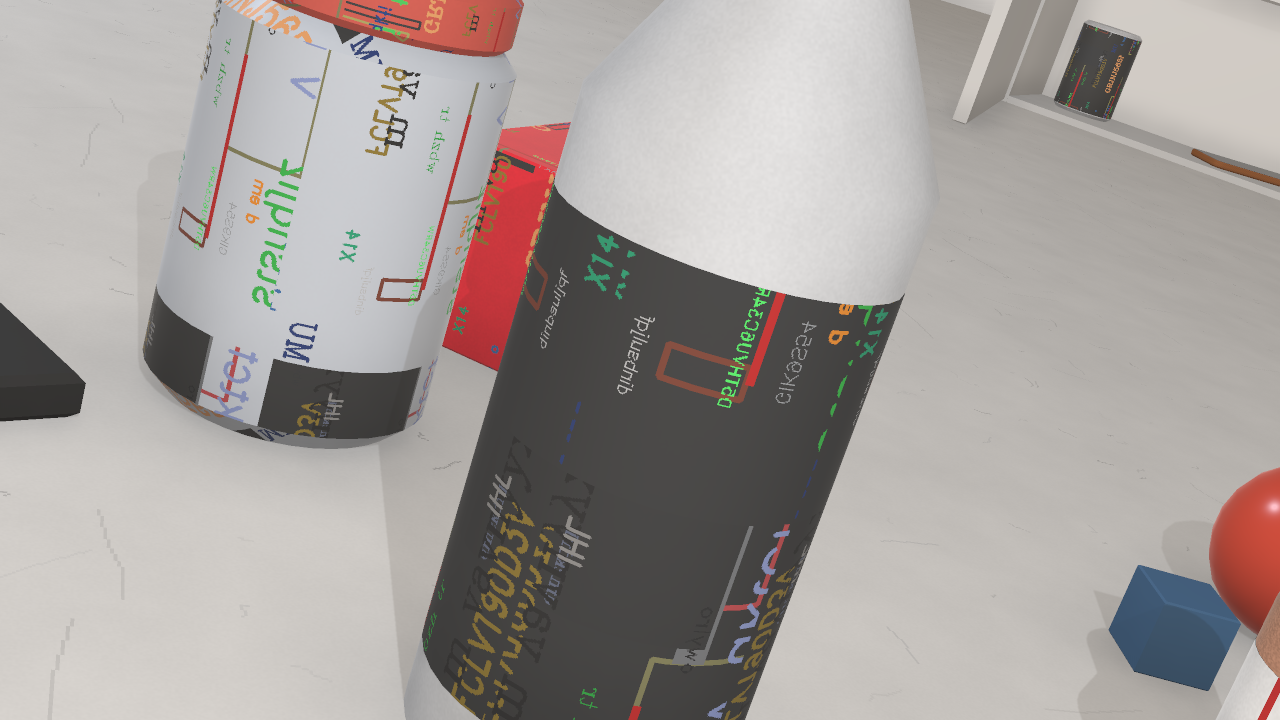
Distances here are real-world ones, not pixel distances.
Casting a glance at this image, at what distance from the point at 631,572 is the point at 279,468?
149 millimetres

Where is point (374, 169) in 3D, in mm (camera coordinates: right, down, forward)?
(-63, -45, 369)

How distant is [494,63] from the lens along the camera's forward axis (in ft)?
1.264

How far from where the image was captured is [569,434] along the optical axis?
0.262m

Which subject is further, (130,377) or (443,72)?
(130,377)

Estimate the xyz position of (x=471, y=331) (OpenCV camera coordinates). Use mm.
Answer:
(-54, -9, 493)

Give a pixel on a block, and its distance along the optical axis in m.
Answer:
(1173,628), 0.419 m

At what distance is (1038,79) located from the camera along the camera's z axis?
1.983 meters

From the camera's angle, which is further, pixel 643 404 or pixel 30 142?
pixel 30 142

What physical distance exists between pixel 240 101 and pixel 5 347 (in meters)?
0.082

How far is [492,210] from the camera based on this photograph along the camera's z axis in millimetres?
482

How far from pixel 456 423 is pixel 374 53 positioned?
0.403 ft

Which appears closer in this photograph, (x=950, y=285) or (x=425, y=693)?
(x=425, y=693)

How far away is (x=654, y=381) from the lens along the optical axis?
25.4cm

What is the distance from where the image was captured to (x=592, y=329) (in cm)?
25.8

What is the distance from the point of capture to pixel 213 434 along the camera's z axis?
0.390 m

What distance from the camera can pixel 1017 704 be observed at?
1.262ft

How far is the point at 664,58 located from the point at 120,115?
447mm
